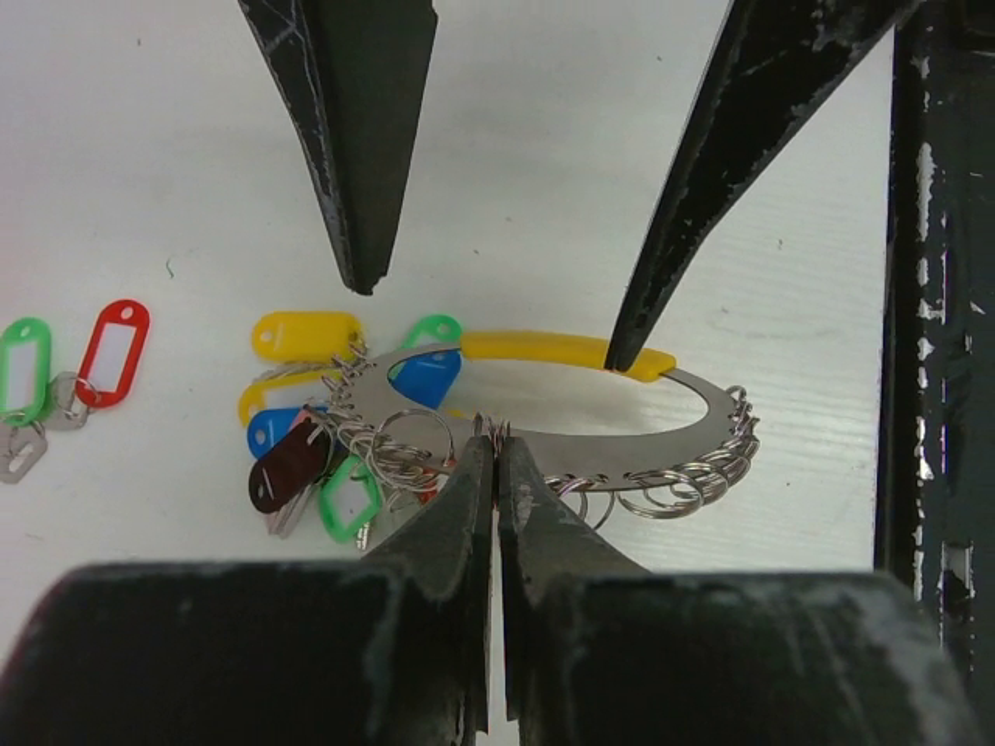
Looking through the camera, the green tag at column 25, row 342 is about 10 in away.
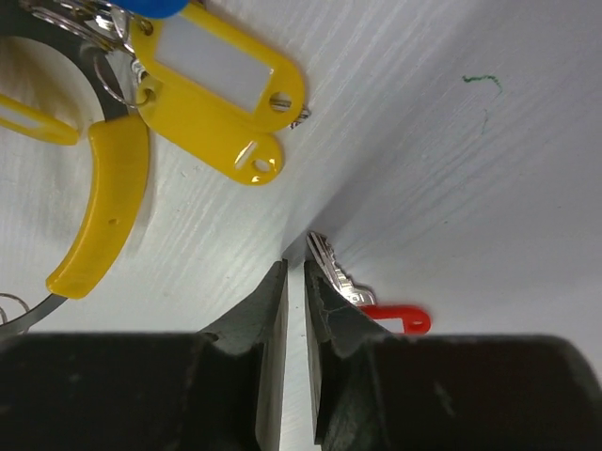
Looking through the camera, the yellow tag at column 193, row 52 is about 4 in away.
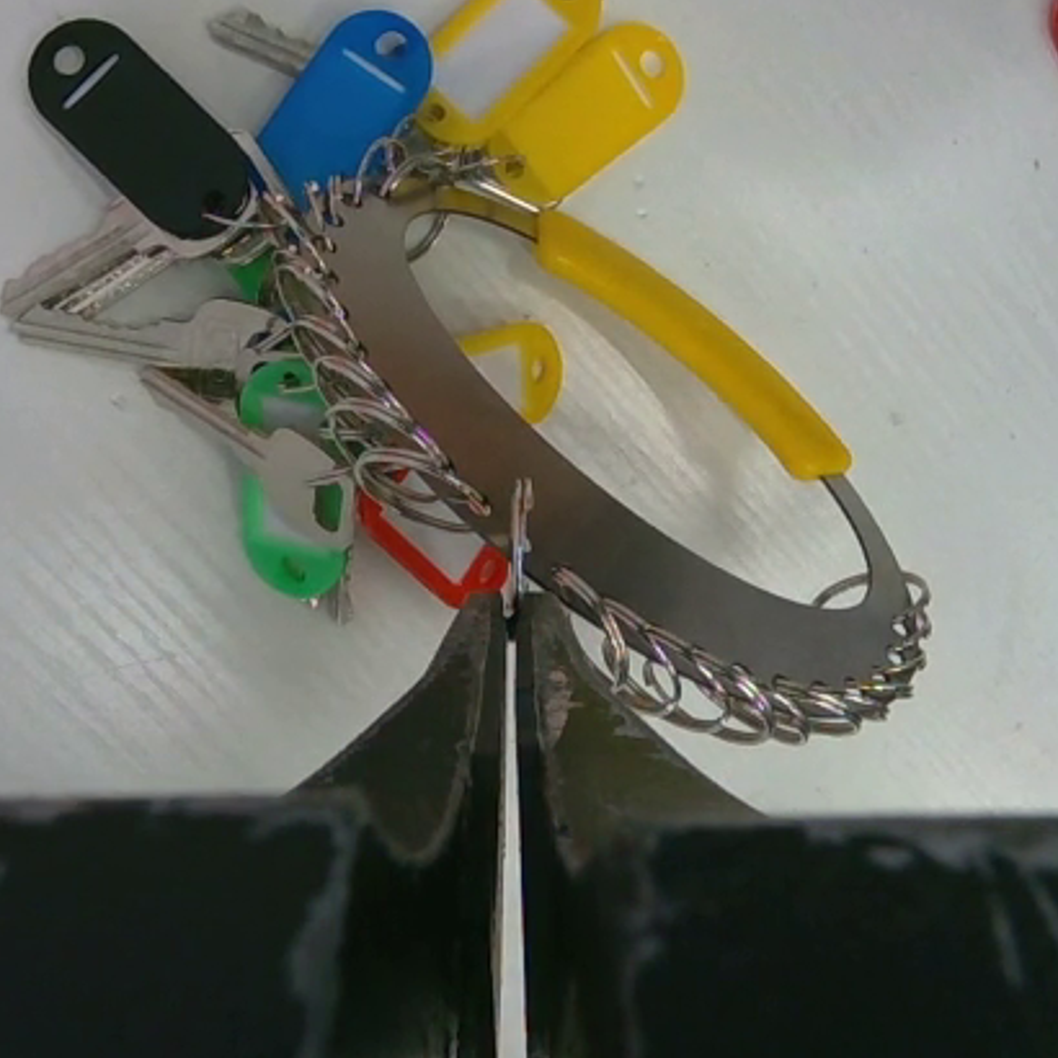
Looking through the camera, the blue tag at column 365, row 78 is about 8 in away.
